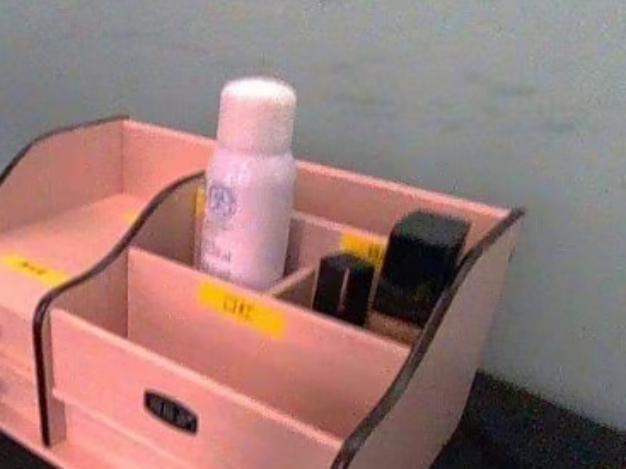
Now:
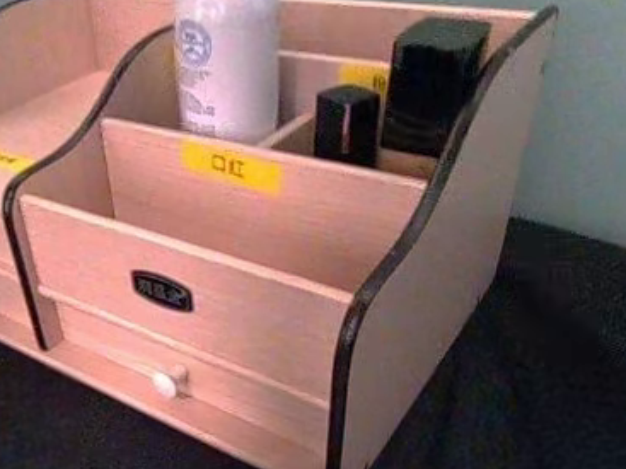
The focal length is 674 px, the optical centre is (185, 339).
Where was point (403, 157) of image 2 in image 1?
[390, 321]
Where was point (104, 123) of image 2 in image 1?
[131, 253]
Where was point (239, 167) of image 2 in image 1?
[248, 311]
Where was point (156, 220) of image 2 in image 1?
[165, 342]
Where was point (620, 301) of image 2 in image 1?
[566, 460]
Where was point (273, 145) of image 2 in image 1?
[279, 294]
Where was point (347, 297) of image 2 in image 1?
[336, 443]
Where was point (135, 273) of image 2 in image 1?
[148, 392]
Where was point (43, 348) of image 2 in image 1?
[46, 445]
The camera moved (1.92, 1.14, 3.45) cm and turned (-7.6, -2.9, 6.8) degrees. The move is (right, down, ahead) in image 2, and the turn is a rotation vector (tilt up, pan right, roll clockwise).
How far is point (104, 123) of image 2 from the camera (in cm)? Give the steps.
Same point in image 1: (131, 253)
Lens distortion: small
Corrected for the turn = (131, 253) rotated by (7.6, 2.9, -6.8) degrees = (149, 166)
Parallax in x = 149 - 104 = 45 px
Pixels from centre = 149 - 185 = -36 px
Depth = (focal length * move right - pixels from centre * move ahead) / parallax = (674 * 1.92 - (-36) * 3.45) / 45 = (1294.08 - (-124.2)) / 45 = 1418.28 / 45 = 31.5 cm
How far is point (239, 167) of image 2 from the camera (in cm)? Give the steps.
Same point in image 1: (248, 311)
Lens distortion: small
Corrected for the turn = (248, 311) rotated by (7.6, 2.9, -6.8) degrees = (275, 211)
Parallax in y = 211 - 167 = 44 px
Pixels from centre = 211 - 339 = -128 px
Depth = (focal length * move down - pixels from centre * move ahead) / parallax = (674 * 1.14 - (-128) * 3.45) / 44 = (768.36 - (-441.6)) / 44 = 1209.96 / 44 = 27.5 cm
